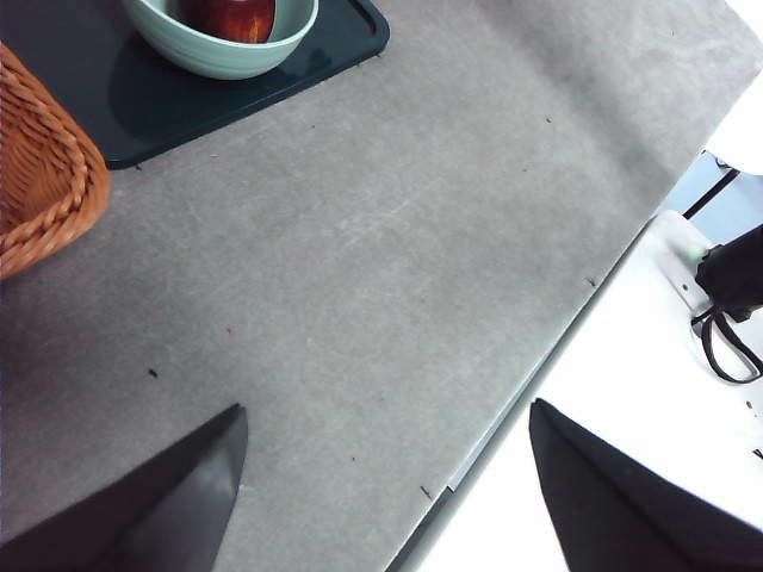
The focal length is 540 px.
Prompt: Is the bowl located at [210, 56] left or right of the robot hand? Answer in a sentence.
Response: Measured against the claw, the bowl lies left.

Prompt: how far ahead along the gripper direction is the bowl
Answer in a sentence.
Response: Ignoring sideways offset, the bowl is ahead of the fingertips along the gripper's axis by 23.4cm.

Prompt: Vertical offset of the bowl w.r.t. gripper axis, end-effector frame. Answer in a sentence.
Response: The up/down offset of the bowl from the tool axis, in the gripper's frame, is 8.6cm up.

